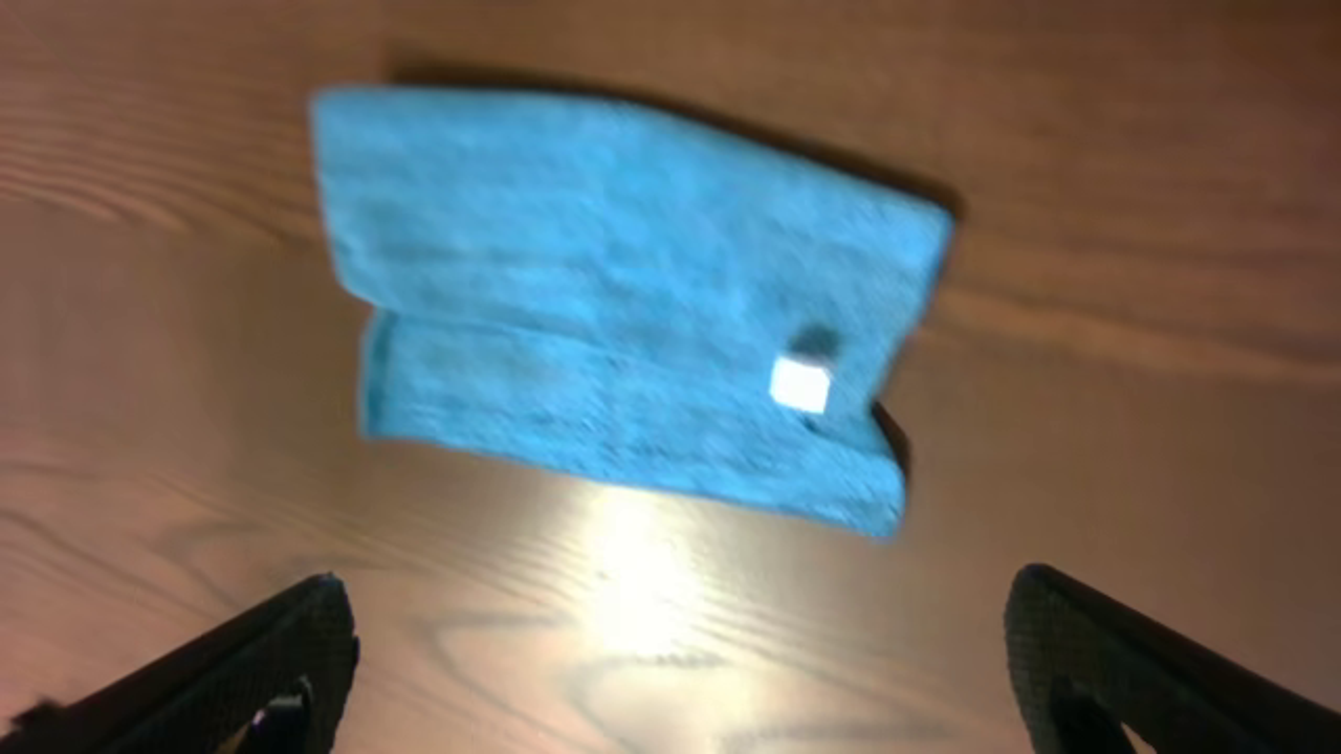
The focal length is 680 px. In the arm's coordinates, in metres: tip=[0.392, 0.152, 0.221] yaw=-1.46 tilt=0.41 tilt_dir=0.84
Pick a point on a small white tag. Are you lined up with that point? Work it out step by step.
Small white tag: pixel (799, 390)
Where the gripper would land: (802, 399)
Gap right in the image ≈ -0.002 m
Gap up in the image ≈ 0.003 m
Image right, in the arm's axes = (cos(yaw), sin(yaw)) = (cos(-1.46), sin(-1.46)) = (0.111, -0.994)
Image up, in the arm's axes = (-sin(yaw), cos(yaw)) = (0.994, 0.111)
Move = gap right · image right + gap up · image up = -0.002 · (0.111, -0.994) + 0.003 · (0.994, 0.111) = (0.003, 0.002) m
Goal = tip + move = (0.392, 0.152) + (0.003, 0.002) = (0.395, 0.154) m
Length of the move = √(0.003² + 0.002²) = 0.004 m
Lined up (within 0.02 m)? 0.004 < 0.02, so yes
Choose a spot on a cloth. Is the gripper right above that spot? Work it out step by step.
Cloth: pixel (594, 252)
Where the gripper would land: (802, 399)
Gap right in the image ≈ -0.101 m
Gap up in the image ≈ 0.064 m
Image right, in the arm's axes = (cos(yaw), sin(yaw)) = (cos(-1.46), sin(-1.46)) = (0.111, -0.994)
Image up, in the arm's axes = (-sin(yaw), cos(yaw)) = (0.994, 0.111)
Move = gap right · image right + gap up · image up = -0.101 · (0.111, -0.994) + 0.064 · (0.994, 0.111) = (0.052, 0.107) m
Goal = tip + move = (0.392, 0.152) + (0.052, 0.107) = (0.444, 0.259) m
Length of the move = √(0.052² + 0.107²) = 0.119 m
Lined up (within 0.02 m)? 0.119 ≥ 0.02, so no
